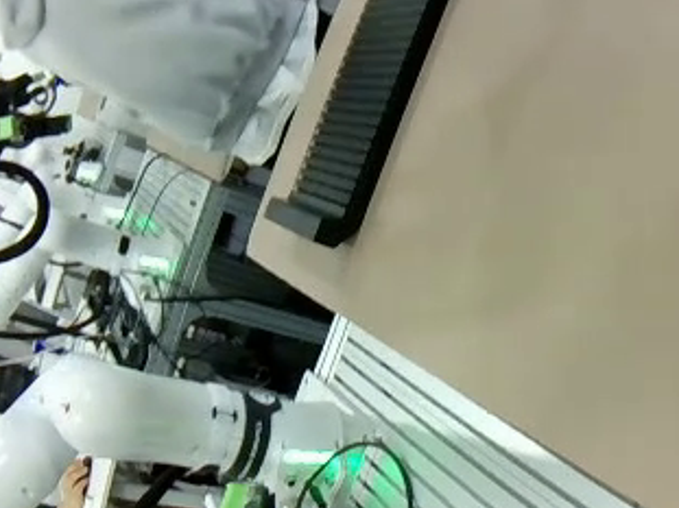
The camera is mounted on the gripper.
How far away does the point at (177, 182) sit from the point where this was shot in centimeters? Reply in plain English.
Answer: Maybe 231.1 cm.
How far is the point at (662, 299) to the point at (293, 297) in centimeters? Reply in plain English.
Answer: My estimate is 179.7 cm.
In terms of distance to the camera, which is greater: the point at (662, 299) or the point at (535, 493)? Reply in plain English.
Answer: It's the point at (535, 493).
